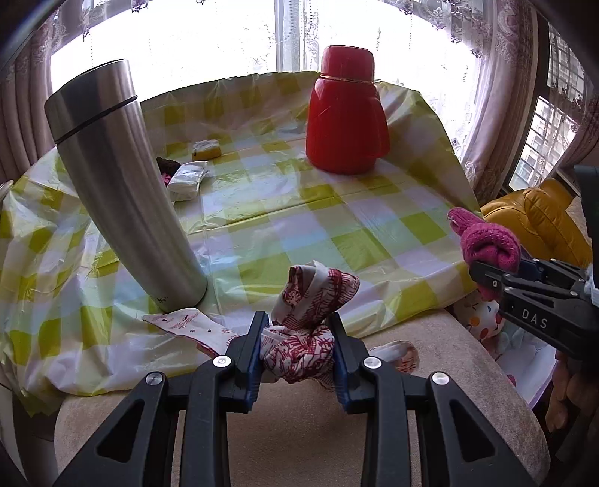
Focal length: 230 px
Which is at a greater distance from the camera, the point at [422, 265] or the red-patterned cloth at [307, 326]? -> the point at [422, 265]
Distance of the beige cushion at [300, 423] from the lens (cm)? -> 12.8 cm
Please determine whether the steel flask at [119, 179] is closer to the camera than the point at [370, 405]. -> no
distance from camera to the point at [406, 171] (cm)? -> 39.2 cm
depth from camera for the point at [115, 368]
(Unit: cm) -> 15.3 cm
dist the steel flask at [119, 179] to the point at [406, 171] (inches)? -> 17.8 in
